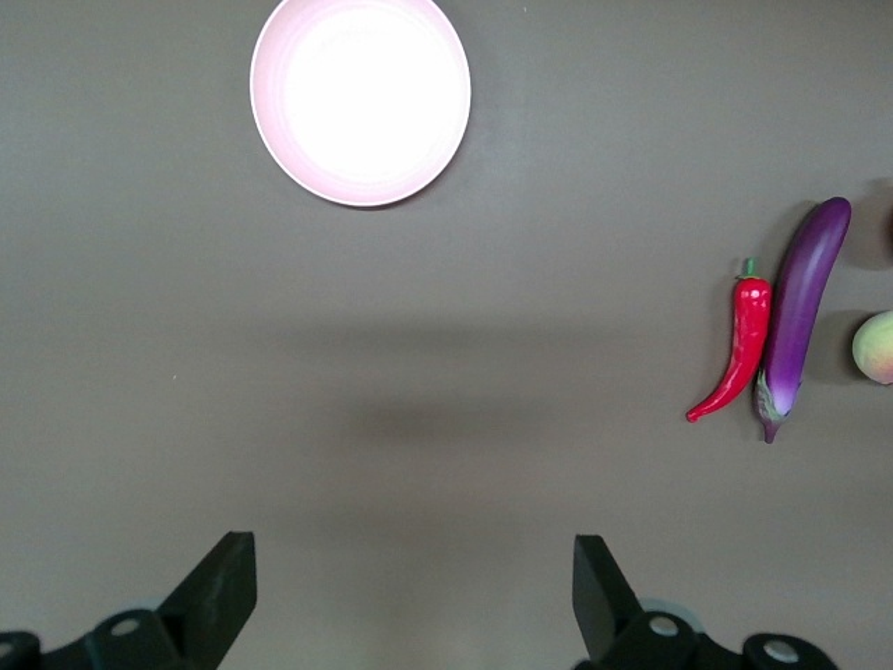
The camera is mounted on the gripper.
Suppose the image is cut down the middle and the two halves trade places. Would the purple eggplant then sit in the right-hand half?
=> No.
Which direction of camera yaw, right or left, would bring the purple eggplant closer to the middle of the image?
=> Right.
